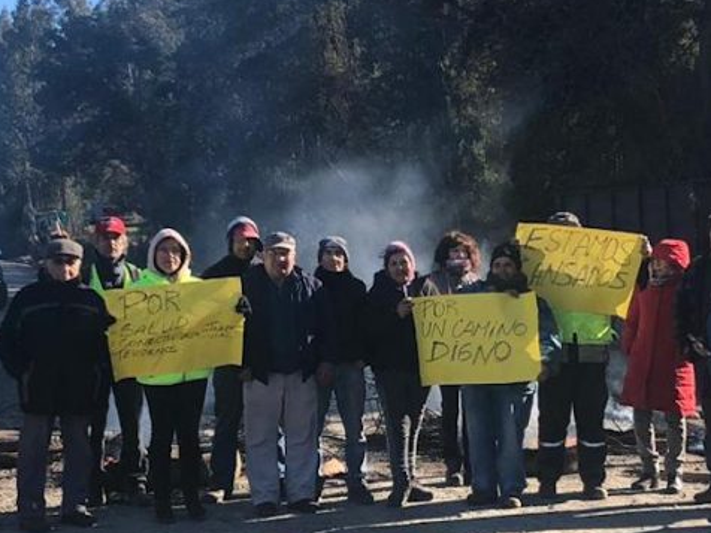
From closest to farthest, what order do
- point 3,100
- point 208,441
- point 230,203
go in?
point 208,441 < point 230,203 < point 3,100

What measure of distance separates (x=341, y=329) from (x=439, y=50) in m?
20.6

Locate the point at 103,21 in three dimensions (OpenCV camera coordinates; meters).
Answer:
(-10.29, -10.00, 49.71)

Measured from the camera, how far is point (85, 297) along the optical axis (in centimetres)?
739

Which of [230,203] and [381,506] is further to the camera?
[230,203]

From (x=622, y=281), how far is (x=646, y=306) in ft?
0.92

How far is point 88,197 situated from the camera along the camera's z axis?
6658cm

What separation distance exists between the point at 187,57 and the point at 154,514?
3144cm

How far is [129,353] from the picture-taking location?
7626 mm

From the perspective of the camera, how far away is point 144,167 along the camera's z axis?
45178 mm

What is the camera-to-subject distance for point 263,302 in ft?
25.3

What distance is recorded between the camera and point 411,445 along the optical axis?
8.25 m

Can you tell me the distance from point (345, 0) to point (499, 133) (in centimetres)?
562

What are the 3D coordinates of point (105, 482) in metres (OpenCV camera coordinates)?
(-1.72, 1.49, 8.29)

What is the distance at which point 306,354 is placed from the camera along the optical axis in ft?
25.5

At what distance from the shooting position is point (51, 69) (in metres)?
48.3

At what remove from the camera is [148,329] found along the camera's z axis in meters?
7.63

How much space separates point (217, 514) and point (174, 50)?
1589 inches

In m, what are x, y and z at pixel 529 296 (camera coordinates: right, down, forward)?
(1.12, 0.19, 7.99)

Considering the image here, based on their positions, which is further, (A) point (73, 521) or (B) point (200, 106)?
(B) point (200, 106)

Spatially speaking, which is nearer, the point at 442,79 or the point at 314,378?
the point at 314,378

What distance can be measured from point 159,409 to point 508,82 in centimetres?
1736

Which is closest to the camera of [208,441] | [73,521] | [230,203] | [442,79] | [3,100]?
[73,521]
